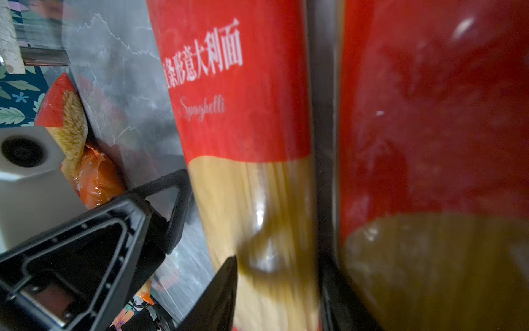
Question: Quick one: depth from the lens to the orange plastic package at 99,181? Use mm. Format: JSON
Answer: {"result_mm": 258}

